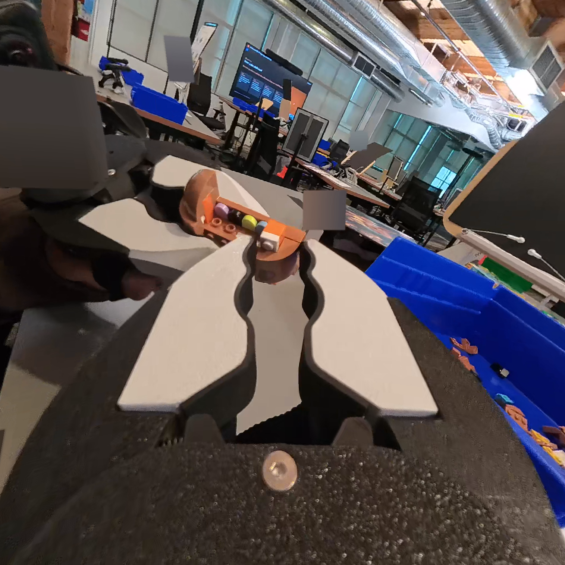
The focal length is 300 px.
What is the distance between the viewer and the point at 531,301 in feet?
6.254

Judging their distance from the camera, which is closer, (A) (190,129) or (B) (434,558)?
(B) (434,558)

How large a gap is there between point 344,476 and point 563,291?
608 millimetres

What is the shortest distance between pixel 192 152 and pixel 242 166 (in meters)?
4.383

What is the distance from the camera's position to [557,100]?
13.040 ft

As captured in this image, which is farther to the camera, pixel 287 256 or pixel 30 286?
pixel 30 286

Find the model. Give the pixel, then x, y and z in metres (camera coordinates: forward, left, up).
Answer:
(243, 219), at (0.146, 0.020, 0.032)

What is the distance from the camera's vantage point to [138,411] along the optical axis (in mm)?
64

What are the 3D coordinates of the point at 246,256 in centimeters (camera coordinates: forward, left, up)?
(11.3, 1.4, 1.1)

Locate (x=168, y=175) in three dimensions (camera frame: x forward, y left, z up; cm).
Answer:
(17.3, 6.8, 6.5)

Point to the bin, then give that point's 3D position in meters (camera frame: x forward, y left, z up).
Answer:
(503, 349), at (0.443, -0.316, -0.092)

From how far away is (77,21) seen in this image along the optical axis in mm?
2091

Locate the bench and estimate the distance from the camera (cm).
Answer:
(34, 380), 19.7 cm

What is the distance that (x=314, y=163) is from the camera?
3.210 metres

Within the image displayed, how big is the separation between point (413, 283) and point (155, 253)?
11.73 inches

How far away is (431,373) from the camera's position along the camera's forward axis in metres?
0.073

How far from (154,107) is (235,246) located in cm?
193.6

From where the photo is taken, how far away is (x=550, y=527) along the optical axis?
0.169ft

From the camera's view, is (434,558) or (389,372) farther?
(389,372)

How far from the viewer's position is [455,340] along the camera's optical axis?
0.448 m
